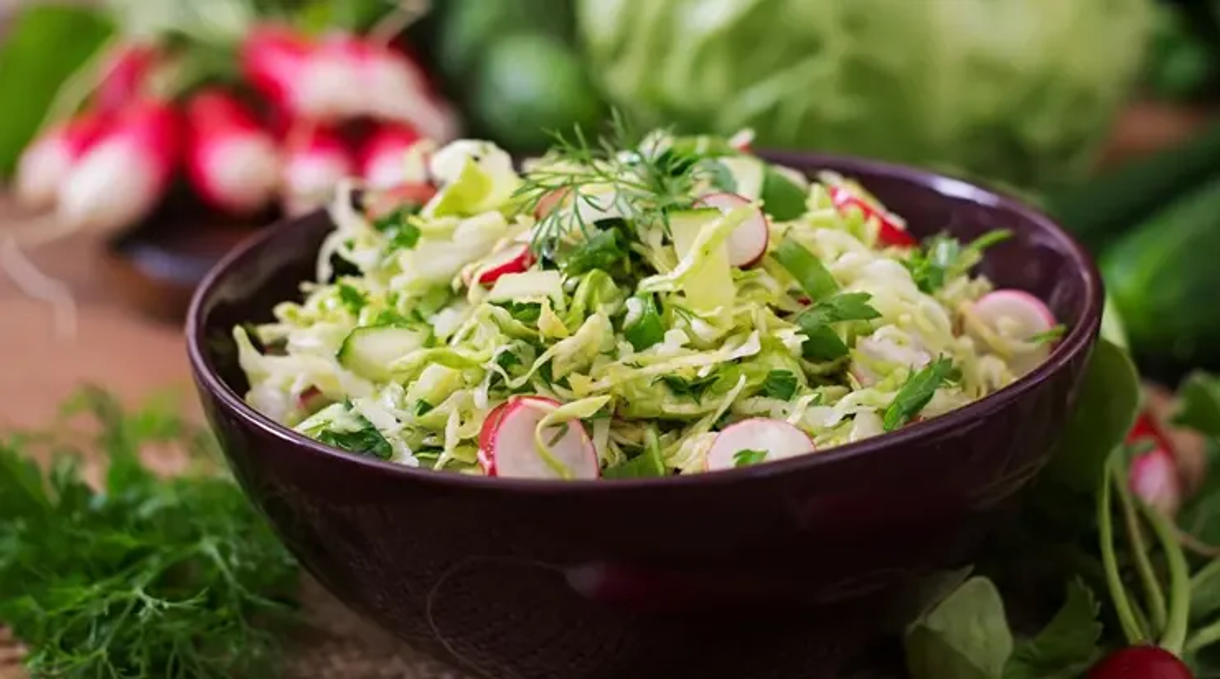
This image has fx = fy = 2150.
Prompt: Please give distance of the whole radish at column 122, row 170 from the cucumber slice at column 713, row 269. [m] Return JSON.
Response: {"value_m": 0.348}

Prompt: What's the 3D distance the radish bunch at column 233, row 131 to the fresh dill sprig at column 609, row 180, in m? Return JSON.
Response: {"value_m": 0.318}

Prompt: Give the 3D distance separating the sliced radish at column 525, row 450 and the point at column 417, row 346. [m] Return JSON.
Response: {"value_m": 0.051}

Prompt: Estimate the real-world distance between the point at column 736, row 355 and the point at column 132, row 185. [m] Return JSON.
Response: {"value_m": 0.359}

Prompt: Give the depth of the cucumber slice at column 713, row 269 relative to the camera. [m] Return JSON.
Response: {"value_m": 0.447}

Prompt: camera to the fresh dill sprig at column 609, row 180 longer than camera to the radish bunch at column 233, row 131? Return JSON.
Response: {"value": false}

Prompt: Distance of the whole radish at column 122, row 170 from the lens, in m? Return JSON.
Response: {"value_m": 0.737}

